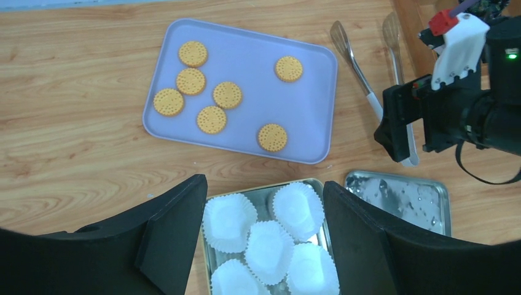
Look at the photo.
Which direction, right or left, would a robot push the pale purple tray seen at <293, 104> to get it to the cookie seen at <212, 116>? Answer: left
If we drive the gripper forward 400mm, do the fingertips stop short of the point where they'd be even with the pale purple tray seen at <293, 104>? True or false? Answer: false
In the direction the gripper is pointing, would moving 510mm leave the fingertips short of the cookie? True or false? Answer: false
